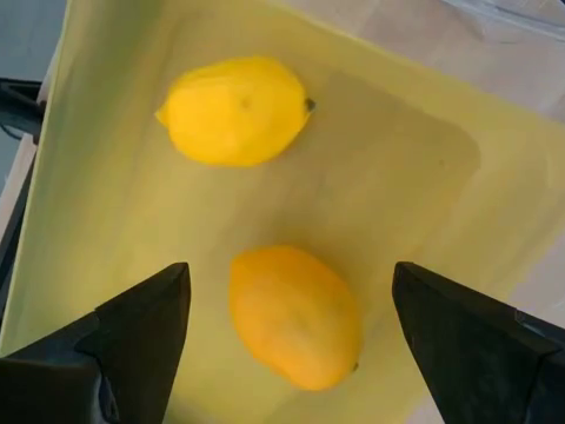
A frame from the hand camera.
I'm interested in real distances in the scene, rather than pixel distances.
est. distance point <79, 17> to point <542, 315> ... 25 cm
direct distance point <173, 124>–point <67, 296> ... 15 cm
point <542, 315> z distance from camera ... 20 cm
depth at point <292, 245> ... 21 cm
depth reading for point <173, 124> ... 16 cm
measured distance point <71, 328> to point <292, 245> ... 15 cm
camera depth of point <71, 328> ... 7 cm
point <231, 186> z-depth ... 21 cm
